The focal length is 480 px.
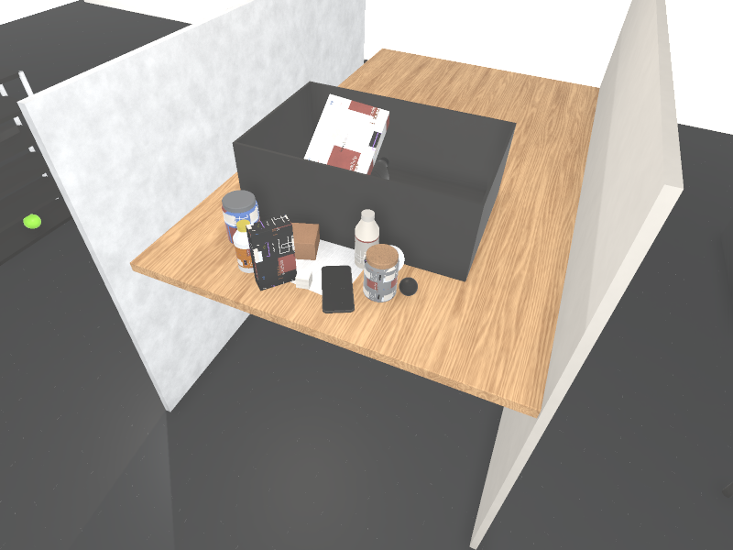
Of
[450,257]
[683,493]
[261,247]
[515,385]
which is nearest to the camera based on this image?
[515,385]

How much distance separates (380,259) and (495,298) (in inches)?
11.52

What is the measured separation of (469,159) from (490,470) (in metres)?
0.94

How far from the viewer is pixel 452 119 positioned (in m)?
1.31

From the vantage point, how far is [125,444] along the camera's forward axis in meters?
1.59

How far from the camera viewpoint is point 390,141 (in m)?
1.43

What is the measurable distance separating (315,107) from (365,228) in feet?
1.84

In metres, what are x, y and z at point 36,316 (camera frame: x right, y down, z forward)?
(-1.339, 0.169, 1.962)

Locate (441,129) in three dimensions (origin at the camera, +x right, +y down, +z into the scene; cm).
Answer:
(20.7, -40.3, 134.2)

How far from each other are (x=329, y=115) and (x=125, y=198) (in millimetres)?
551

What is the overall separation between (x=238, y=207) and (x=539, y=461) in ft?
4.09

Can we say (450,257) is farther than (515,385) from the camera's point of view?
Yes

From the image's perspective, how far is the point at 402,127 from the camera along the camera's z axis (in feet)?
4.54

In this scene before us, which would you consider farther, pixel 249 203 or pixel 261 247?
pixel 249 203

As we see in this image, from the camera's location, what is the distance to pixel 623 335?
6.531 ft

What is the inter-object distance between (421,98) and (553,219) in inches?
31.89

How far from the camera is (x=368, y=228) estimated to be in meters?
1.08

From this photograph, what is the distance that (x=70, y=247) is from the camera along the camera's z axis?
7.439 ft

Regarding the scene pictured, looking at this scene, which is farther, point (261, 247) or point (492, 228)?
point (492, 228)

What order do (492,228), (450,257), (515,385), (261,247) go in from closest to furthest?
(515,385) < (261,247) < (450,257) < (492,228)

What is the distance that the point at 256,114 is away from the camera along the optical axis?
1.62 meters

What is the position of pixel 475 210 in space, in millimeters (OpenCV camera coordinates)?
(227, -134, 1002)

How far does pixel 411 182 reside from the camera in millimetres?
1432
